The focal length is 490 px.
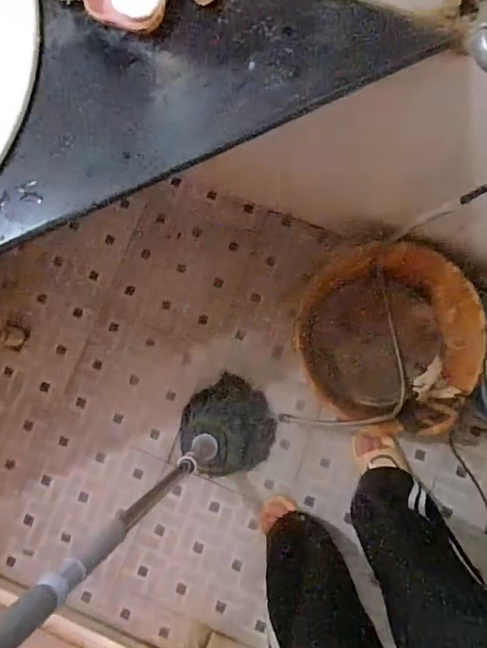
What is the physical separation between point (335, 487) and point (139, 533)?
18.91 inches

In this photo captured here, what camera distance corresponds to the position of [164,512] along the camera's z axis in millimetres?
1205

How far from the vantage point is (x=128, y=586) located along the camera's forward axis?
3.903ft

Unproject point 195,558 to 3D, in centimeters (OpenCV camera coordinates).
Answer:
(-11.2, 55.6, 119.1)

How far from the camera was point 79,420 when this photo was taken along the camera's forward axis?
1255mm

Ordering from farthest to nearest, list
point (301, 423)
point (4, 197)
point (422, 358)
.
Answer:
point (301, 423) > point (422, 358) > point (4, 197)

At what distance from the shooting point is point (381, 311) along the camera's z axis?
112.5cm

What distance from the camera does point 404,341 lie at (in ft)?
3.626

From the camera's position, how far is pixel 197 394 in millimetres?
1239

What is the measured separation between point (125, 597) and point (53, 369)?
0.566m

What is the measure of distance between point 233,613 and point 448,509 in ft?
1.833

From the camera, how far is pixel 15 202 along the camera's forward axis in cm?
46.3

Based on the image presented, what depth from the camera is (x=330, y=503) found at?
116.4 centimetres

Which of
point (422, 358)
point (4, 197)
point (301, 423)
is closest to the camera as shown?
point (4, 197)

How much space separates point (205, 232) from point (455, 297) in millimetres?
612

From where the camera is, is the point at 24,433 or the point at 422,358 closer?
the point at 422,358

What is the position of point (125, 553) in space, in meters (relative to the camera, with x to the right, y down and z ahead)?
(-0.277, 0.543, 1.199)

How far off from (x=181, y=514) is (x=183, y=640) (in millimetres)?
278

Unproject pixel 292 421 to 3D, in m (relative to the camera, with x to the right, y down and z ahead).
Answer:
(0.122, 0.239, 1.204)

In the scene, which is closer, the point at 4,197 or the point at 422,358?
the point at 4,197

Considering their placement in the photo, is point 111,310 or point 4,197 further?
point 111,310

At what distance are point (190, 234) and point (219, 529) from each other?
0.723 metres

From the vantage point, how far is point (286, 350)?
3.972ft
